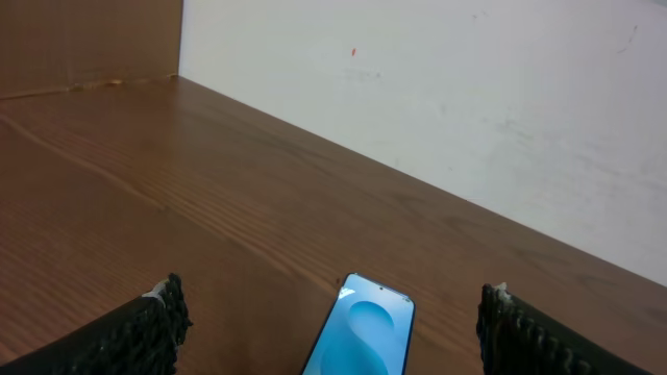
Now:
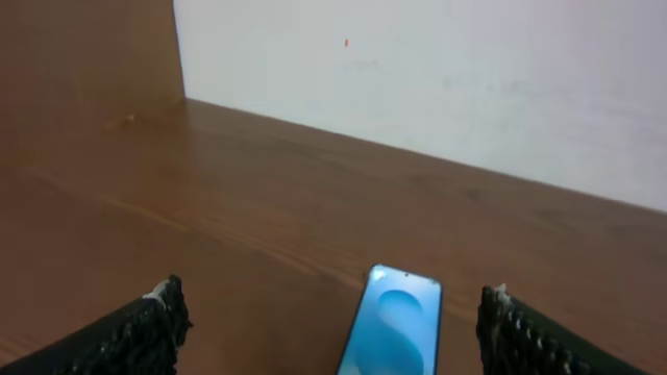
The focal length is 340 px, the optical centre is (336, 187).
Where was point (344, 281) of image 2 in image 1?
[317, 285]
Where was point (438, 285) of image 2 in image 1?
[411, 304]
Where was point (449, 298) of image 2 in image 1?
[421, 318]
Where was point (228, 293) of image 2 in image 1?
[193, 277]
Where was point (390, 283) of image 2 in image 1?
[364, 294]
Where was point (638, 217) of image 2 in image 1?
[601, 270]
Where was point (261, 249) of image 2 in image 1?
[234, 238]
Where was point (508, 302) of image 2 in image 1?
on the gripper
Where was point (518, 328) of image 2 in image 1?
on the gripper
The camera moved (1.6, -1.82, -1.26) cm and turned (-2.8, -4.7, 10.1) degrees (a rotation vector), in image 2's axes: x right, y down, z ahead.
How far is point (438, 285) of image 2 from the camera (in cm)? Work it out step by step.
Same point in image 1: (411, 304)
Lens distortion: small
Without the rotation = (411, 304) rotated by (2.8, 4.7, -10.1) degrees = (458, 271)
Disparity in x = 458 - 438 = 20 px
Pixels from centre = 458 - 336 = 122 px
Depth = (focal length * move right - pixels from centre * move ahead) / disparity = (340 * 1.6 - 122 * (-1.26)) / 20 = (544 - (-153.72)) / 20 = 697.72 / 20 = 34.9 cm
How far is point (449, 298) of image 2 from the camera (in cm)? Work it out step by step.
Same point in image 1: (421, 318)
Lens distortion: small
Without the rotation = (421, 318) rotated by (2.8, 4.7, -10.1) degrees = (470, 283)
Disparity in x = 470 - 449 = 21 px
Pixels from centre = 470 - 336 = 134 px
Depth = (focal length * move right - pixels from centre * move ahead) / disparity = (340 * 1.6 - 134 * (-1.26)) / 21 = (544 - (-168.84)) / 21 = 712.84 / 21 = 33.9 cm
